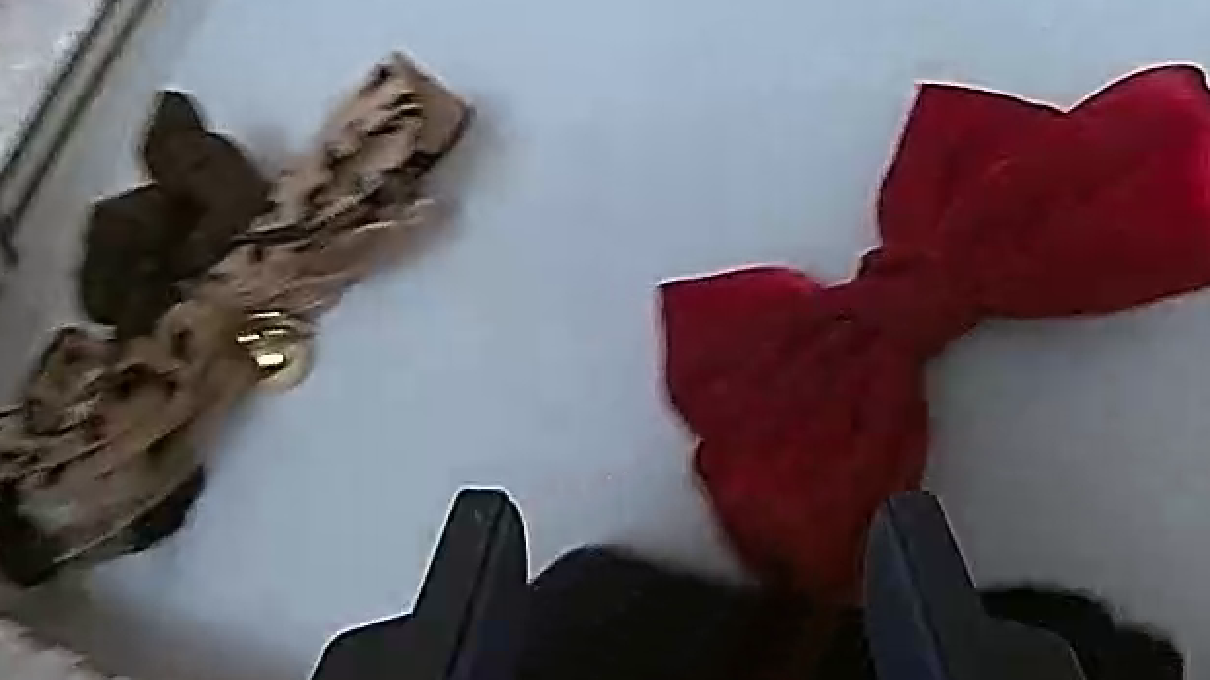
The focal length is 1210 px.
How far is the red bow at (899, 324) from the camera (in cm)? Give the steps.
Real size ~ 10.8 cm
Opposite edges: (704, 487), (1200, 75)
Size in pixels = sqrt((1200 - 704)**2 + (487 - 75)**2) = 645 px
Distance = focal length * real size / size in pixels = 1210 * 10.8 / 645 = 20.3 cm
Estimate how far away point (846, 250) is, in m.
0.229
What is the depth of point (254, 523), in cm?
24.4
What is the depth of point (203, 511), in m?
0.250
